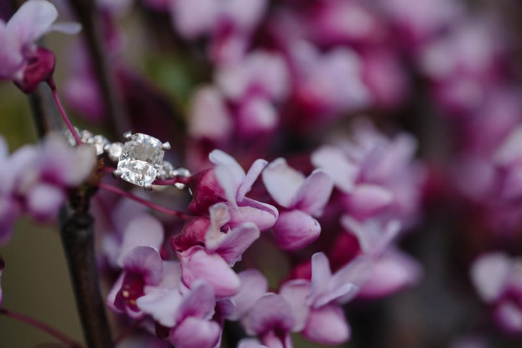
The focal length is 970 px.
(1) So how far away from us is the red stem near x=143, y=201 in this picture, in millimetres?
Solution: approx. 140 mm
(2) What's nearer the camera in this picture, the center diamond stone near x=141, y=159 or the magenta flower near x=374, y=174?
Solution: the center diamond stone
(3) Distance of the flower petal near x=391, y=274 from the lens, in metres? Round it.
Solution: approx. 0.16 m
